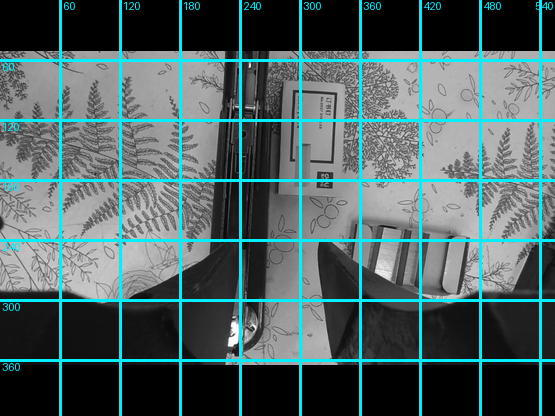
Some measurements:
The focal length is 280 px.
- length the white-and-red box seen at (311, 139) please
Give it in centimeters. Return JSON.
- {"value_cm": 6.8}
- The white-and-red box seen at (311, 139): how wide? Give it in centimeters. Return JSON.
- {"value_cm": 3.8}
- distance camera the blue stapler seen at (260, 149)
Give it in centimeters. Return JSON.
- {"value_cm": 15.5}
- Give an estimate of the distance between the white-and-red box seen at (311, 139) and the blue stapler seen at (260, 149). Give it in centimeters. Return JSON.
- {"value_cm": 3.4}
